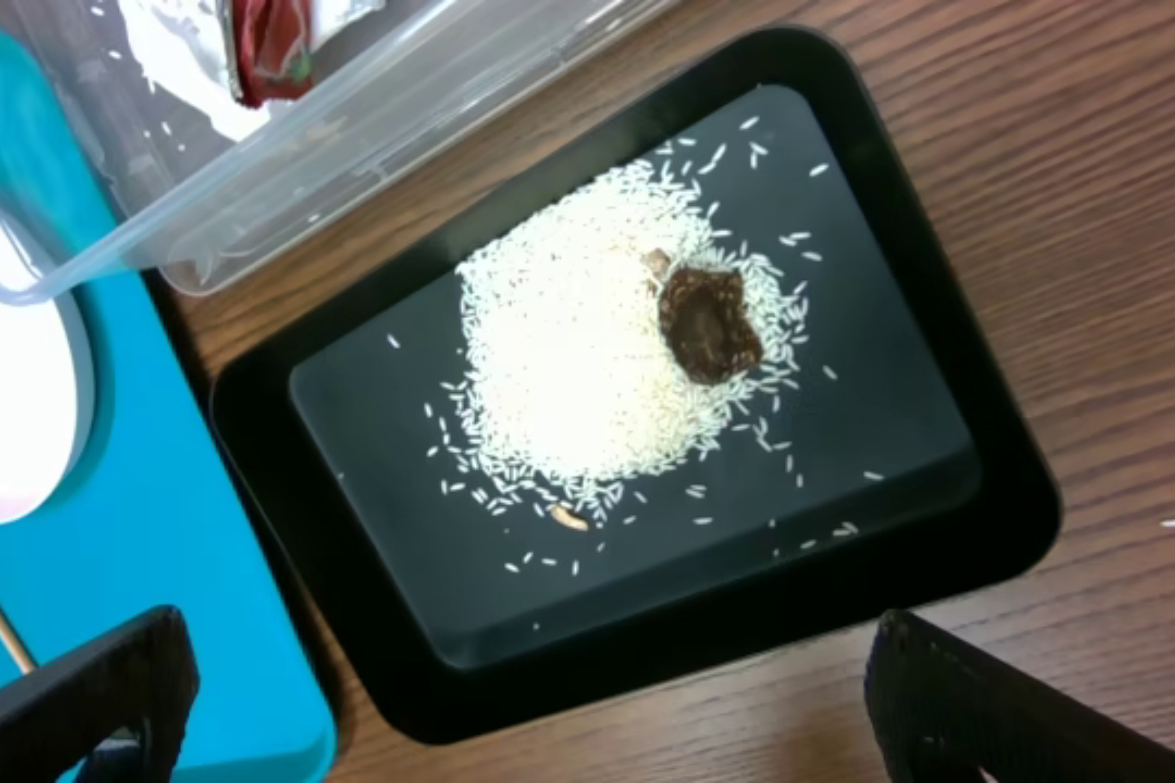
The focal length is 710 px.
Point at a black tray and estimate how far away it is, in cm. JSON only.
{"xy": [486, 649], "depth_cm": 33.2}
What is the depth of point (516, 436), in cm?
30.0
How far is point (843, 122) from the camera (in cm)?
23.3
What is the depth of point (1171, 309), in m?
0.223
